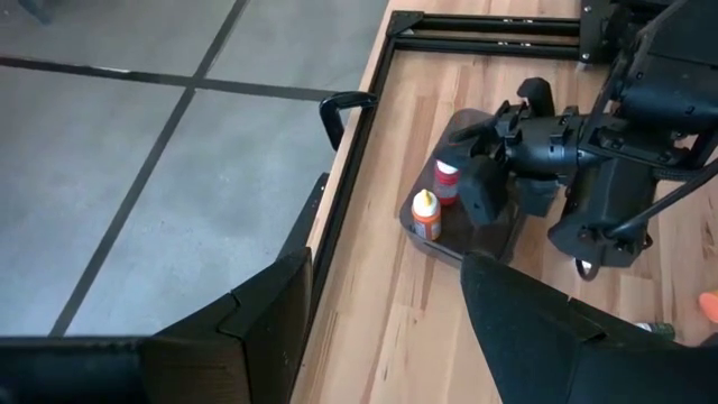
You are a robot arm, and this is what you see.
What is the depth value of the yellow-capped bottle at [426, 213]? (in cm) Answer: 43.9 cm.
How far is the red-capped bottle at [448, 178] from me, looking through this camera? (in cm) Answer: 46.0 cm.
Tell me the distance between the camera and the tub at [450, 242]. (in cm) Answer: 47.9 cm.
